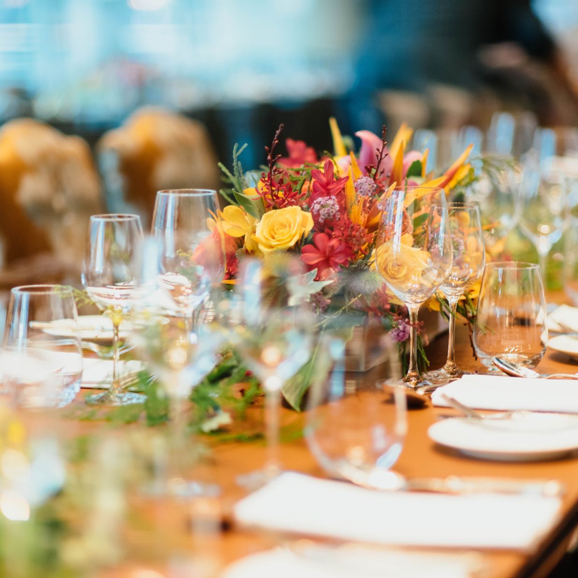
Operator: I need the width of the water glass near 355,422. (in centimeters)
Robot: ~7.9 centimeters
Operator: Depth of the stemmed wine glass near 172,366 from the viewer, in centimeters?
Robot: ~106.9 centimeters
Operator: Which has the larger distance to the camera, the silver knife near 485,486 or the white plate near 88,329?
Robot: The white plate
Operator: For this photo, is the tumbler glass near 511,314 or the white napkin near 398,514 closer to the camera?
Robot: The white napkin
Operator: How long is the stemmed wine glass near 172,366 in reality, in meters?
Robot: ~0.214 meters
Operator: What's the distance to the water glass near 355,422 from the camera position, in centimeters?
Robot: ~100.1 centimeters
